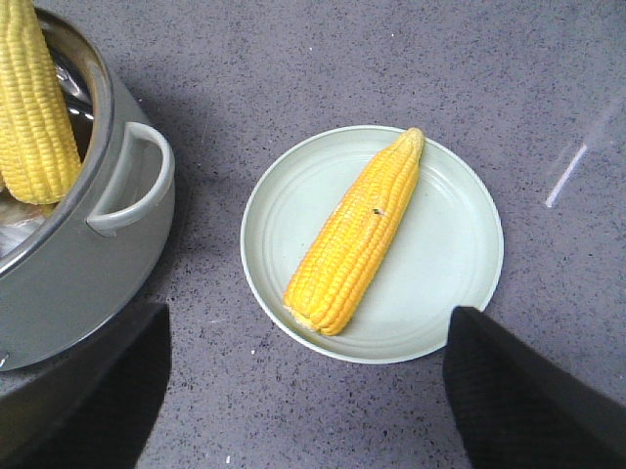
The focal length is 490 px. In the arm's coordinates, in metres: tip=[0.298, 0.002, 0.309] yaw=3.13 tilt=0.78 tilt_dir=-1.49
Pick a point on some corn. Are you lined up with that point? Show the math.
Corn: at (327, 287)
Going straight down, the gripper lands at: (333, 398)
Gap right in the image ≈ -0.004 m
Gap up in the image ≈ 0.067 m
Image right, in the arm's axes = (cos(yaw), sin(yaw)) = (cos(3.13), sin(3.13)) = (-1.000, 0.012)
Image up, in the arm's axes = (-sin(yaw), cos(yaw)) = (-0.012, -1.000)
Move = gap right × image right + gap up × image up = -0.004 × (-1.000, 0.012) + 0.067 × (-0.012, -1.000) = (0.003, -0.067) m
Goal = tip + move = (0.298, 0.002) + (0.003, -0.067) = (0.301, -0.065) m
Distance to move = √(0.003² + (-0.067)²) = 0.067 m
Lined up (within 0.02 m)? 0.067 ≥ 0.02, so no
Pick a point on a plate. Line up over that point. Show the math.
Plate: at (442, 264)
Going straight down, the gripper lands at: (333, 398)
Gap right in the image ≈ 0.083 m
Gap up in the image ≈ 0.096 m
Image right, in the arm's axes = (cos(yaw), sin(yaw)) = (cos(3.13), sin(3.13)) = (-1.000, 0.012)
Image up, in the arm's axes = (-sin(yaw), cos(yaw)) = (-0.012, -1.000)
Move = gap right × image right + gap up × image up = 0.083 × (-1.000, 0.012) + 0.096 × (-0.012, -1.000) = (-0.084, -0.095) m
Goal = tip + move = (0.298, 0.002) + (-0.084, -0.095) = (0.214, -0.093) m
Distance to move = √((-0.084)² + (-0.095)²) = 0.127 m
Lined up before the move (within 0.02 m)? 0.127 ≥ 0.02, so no
